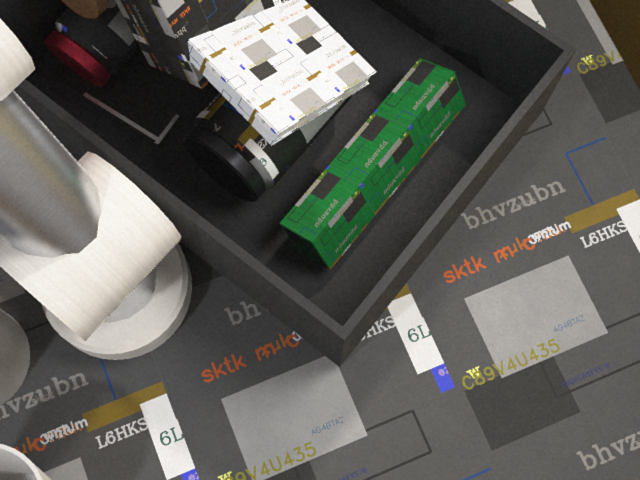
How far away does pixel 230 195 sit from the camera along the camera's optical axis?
836 mm

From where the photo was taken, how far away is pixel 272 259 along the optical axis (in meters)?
0.819

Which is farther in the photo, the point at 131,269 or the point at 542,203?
the point at 542,203

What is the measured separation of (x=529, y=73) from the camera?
0.811 m

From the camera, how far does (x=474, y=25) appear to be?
0.809m

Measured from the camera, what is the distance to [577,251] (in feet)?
2.712

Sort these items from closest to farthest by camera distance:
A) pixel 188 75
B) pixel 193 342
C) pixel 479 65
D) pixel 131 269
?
1. pixel 131 269
2. pixel 188 75
3. pixel 193 342
4. pixel 479 65

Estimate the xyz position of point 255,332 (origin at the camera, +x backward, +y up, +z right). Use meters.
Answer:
(-0.803, -0.079, -0.055)

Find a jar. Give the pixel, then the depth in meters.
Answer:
(93, 43), 0.808 meters

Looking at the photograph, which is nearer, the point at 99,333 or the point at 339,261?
the point at 99,333

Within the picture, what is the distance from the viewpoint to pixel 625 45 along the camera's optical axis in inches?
41.63

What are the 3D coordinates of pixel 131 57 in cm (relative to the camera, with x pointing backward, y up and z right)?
(-87.5, 16.9, -17.5)

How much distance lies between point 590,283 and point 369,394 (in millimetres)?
216

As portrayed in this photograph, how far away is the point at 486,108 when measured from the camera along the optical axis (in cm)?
86.3

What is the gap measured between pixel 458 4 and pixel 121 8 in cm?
28.1

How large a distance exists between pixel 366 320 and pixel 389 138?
0.164 meters

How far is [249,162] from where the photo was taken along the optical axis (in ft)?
2.510

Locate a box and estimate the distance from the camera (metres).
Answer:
(374, 163), 0.786 metres

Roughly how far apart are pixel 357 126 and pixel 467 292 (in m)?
0.180
